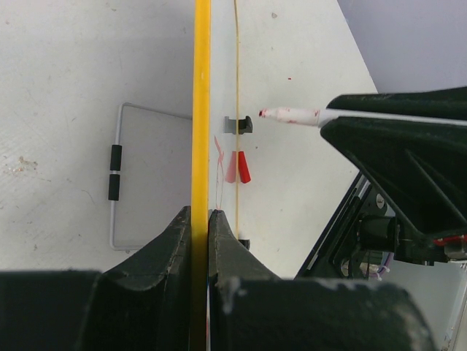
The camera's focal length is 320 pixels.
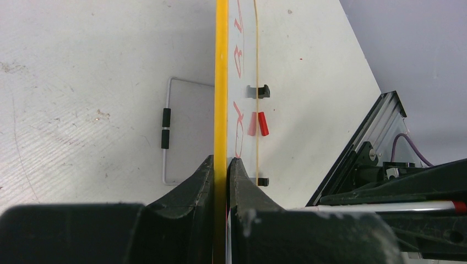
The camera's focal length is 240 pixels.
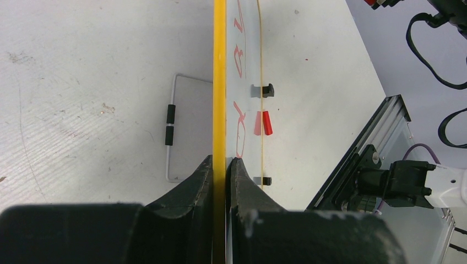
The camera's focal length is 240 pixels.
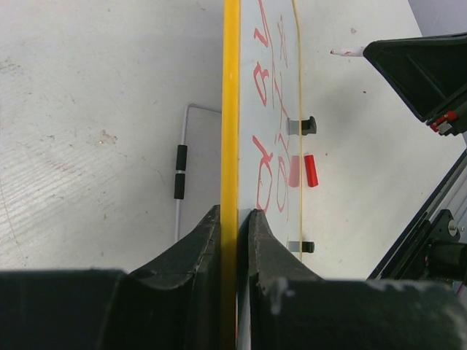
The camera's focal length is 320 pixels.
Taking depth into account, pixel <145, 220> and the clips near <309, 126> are 0.216m apart.
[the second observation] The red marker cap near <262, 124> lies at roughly 0.416m from the camera.
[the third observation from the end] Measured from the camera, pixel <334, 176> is 0.522m away.
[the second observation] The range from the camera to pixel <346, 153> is 0.553m.
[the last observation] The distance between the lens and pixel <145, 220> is 0.315m.
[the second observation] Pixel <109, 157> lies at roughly 0.293m from the camera.
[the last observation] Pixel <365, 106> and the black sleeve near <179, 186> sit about 0.325m from each other.
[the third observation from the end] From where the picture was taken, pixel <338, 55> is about 0.557m away.
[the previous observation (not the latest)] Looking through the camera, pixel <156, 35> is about 0.327m away.
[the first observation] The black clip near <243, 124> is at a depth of 0.410m.
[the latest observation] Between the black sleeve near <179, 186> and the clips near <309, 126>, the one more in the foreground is the black sleeve.
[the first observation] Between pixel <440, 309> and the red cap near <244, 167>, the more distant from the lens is pixel <440, 309>.
